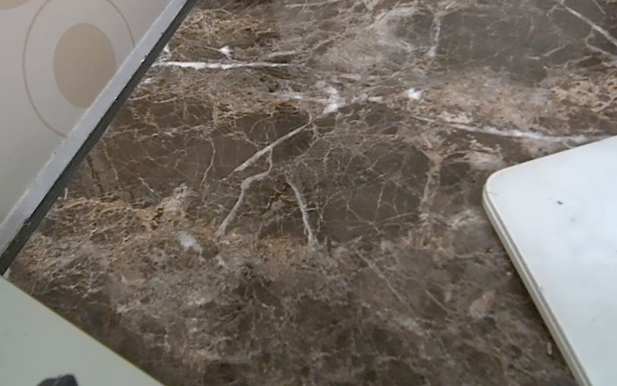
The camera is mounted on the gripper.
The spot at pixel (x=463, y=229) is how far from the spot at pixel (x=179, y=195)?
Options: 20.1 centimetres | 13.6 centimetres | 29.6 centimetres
13.6 centimetres

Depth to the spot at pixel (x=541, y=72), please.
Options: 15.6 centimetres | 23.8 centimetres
23.8 centimetres

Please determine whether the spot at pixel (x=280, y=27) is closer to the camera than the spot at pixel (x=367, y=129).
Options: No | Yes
No

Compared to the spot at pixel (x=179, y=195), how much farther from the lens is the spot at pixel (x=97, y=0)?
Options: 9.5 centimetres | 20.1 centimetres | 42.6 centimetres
9.5 centimetres

